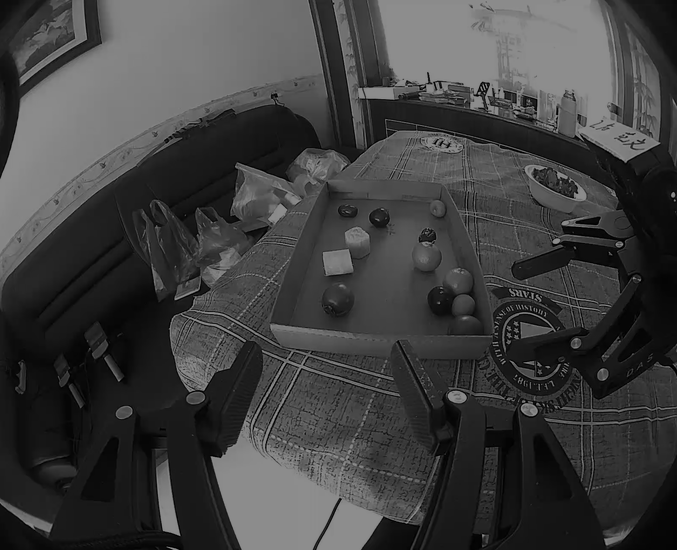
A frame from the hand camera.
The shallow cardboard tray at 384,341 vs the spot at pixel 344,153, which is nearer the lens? shallow cardboard tray at 384,341
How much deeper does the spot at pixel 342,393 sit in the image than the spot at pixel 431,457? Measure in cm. 5.0
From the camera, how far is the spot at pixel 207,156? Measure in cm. 94.1
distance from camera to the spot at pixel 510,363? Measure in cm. 20.2
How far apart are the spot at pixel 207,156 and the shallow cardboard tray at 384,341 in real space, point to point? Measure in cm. 110.0
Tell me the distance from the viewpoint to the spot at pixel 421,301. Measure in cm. 27.0
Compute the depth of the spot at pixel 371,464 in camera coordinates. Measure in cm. 15.9
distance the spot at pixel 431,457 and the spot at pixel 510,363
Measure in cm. 11.8
